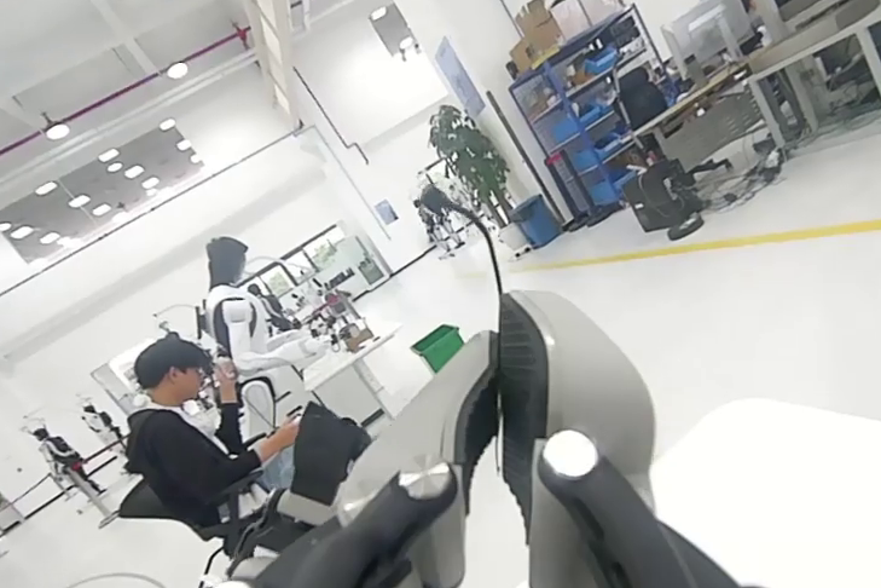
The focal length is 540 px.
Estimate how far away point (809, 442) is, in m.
0.509
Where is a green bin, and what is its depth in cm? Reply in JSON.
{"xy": [430, 347], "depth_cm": 273.6}
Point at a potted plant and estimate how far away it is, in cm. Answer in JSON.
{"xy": [468, 153], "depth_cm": 557.0}
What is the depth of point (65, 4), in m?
5.099
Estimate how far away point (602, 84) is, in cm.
463.5
